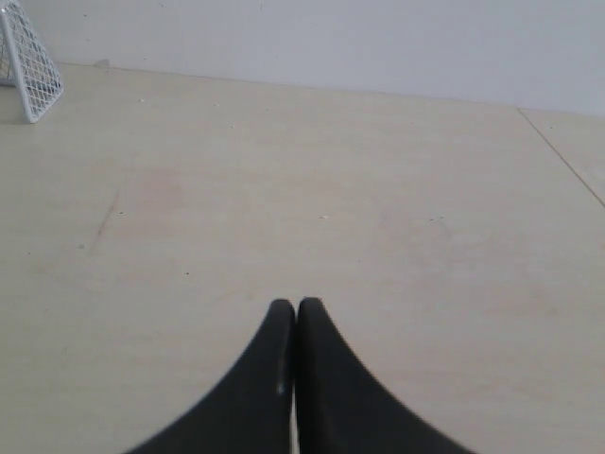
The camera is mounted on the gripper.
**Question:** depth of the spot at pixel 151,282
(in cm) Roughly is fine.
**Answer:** The spot at pixel 151,282 sits about 34 cm away.

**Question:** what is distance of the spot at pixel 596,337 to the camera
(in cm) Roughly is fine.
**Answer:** The spot at pixel 596,337 sits about 34 cm away.

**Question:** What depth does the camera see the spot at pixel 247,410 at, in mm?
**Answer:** 70 mm.

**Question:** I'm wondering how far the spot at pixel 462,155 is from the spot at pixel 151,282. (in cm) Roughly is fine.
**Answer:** They're about 38 cm apart.

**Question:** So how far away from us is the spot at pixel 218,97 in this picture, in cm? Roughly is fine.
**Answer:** The camera is 61 cm from the spot at pixel 218,97.

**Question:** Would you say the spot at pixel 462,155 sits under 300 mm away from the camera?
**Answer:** no

